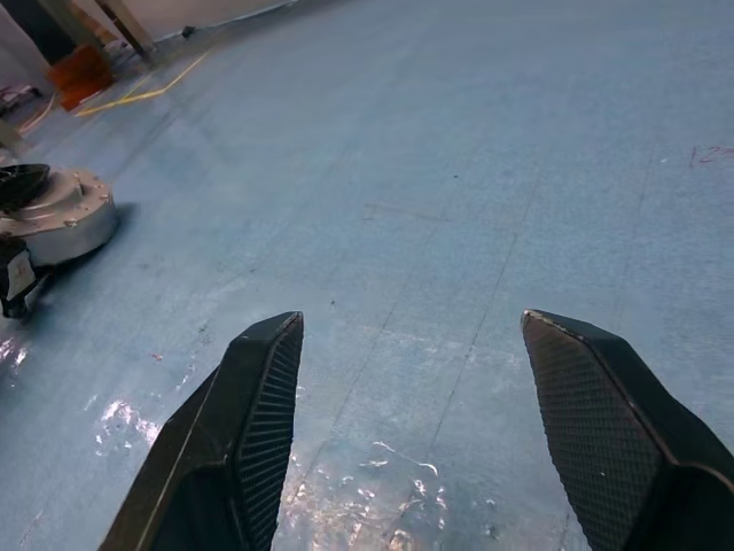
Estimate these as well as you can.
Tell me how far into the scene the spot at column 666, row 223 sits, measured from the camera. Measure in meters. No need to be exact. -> ~0.17m
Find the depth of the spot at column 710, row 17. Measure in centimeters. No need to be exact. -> ~25cm
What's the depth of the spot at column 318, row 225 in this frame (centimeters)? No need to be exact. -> ~26cm
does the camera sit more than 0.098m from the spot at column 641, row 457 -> no
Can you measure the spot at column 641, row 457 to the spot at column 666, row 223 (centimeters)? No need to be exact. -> ~14cm
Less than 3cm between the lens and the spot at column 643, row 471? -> no
